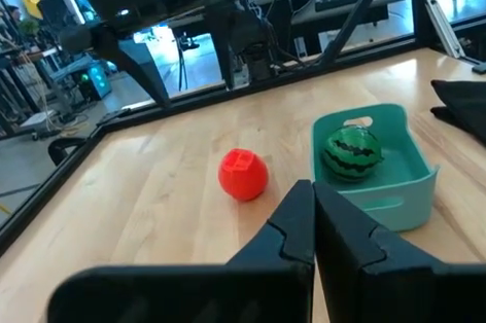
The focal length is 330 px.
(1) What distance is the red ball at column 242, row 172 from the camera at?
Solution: About 36.1 cm.
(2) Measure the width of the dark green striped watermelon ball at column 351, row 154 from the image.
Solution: About 5.8 cm.
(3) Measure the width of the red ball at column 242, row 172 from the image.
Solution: About 5.7 cm.
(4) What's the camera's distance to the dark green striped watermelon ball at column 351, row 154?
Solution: About 33.9 cm.
